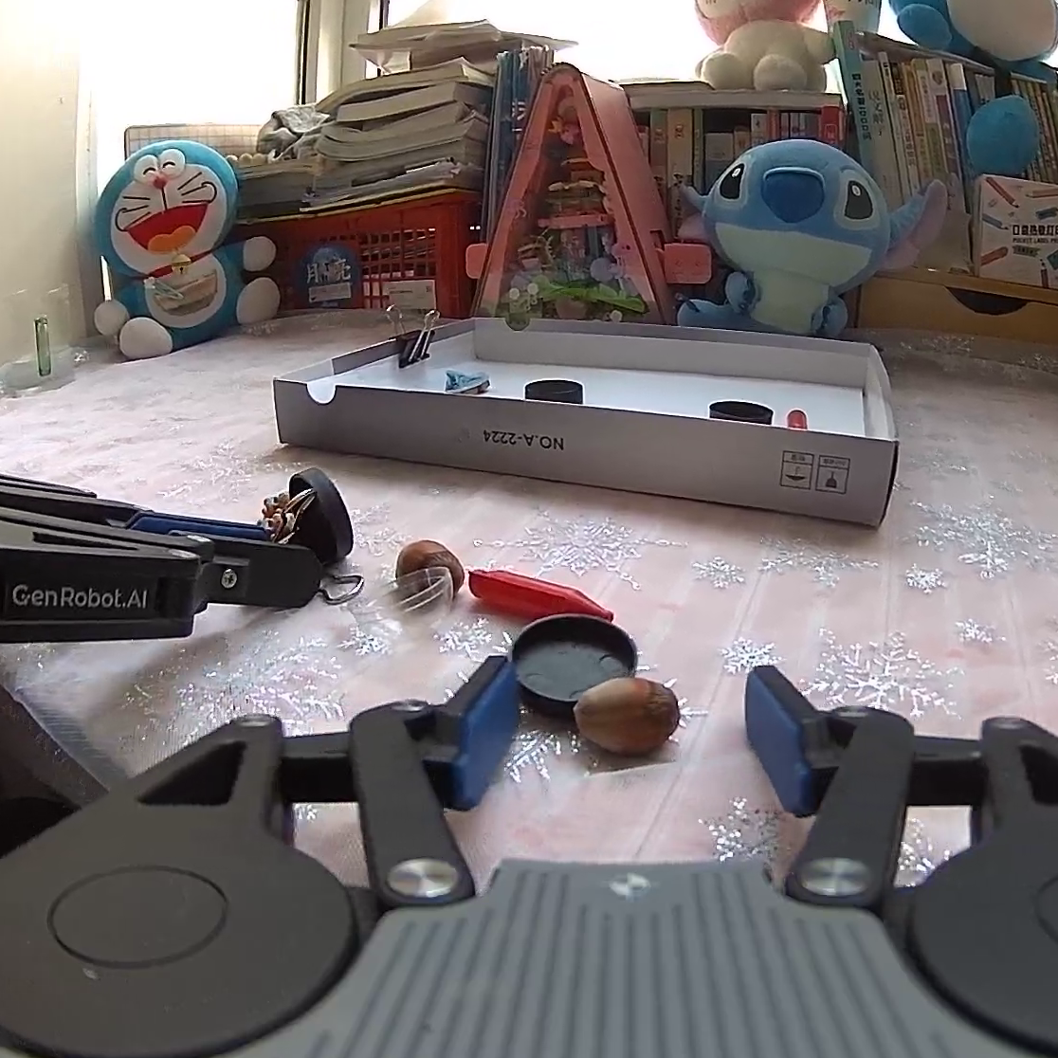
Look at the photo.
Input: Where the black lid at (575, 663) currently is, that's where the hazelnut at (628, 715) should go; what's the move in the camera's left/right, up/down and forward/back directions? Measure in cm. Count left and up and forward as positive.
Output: [1.4, 0.6, 2.7]
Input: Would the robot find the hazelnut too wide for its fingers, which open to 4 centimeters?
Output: no
